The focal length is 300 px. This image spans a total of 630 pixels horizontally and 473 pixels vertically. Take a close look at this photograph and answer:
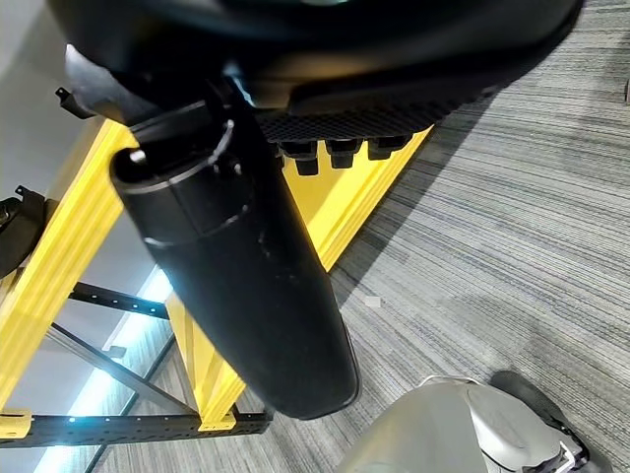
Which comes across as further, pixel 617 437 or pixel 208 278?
pixel 617 437

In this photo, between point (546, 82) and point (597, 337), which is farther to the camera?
point (546, 82)

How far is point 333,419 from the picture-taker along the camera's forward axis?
687 mm

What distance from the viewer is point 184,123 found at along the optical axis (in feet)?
0.174

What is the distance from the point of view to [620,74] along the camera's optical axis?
1.825ft

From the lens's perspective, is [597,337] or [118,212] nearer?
[118,212]

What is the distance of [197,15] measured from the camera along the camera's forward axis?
42mm

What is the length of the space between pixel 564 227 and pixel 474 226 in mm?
148

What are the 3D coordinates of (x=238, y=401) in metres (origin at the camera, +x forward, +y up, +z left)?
(0.915, -0.482, 0.230)

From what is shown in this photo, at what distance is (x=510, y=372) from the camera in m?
0.514

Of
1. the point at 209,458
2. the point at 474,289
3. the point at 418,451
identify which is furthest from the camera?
the point at 209,458

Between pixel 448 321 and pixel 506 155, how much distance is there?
380 mm

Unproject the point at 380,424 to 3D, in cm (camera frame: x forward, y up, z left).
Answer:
(22.5, -13.6, -5.1)

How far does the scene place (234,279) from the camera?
6.4cm

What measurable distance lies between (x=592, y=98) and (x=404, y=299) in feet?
1.784

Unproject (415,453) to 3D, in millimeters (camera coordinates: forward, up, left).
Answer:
(192, -135, -66)

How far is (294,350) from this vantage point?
0.076 meters

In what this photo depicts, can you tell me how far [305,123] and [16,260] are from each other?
0.545 metres

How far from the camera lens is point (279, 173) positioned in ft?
0.214

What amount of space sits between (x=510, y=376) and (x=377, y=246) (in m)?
0.385

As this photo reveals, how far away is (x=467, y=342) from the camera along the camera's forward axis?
569 millimetres

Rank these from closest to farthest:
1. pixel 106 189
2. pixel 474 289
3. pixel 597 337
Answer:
pixel 106 189
pixel 597 337
pixel 474 289

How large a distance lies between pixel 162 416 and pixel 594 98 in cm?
110.3
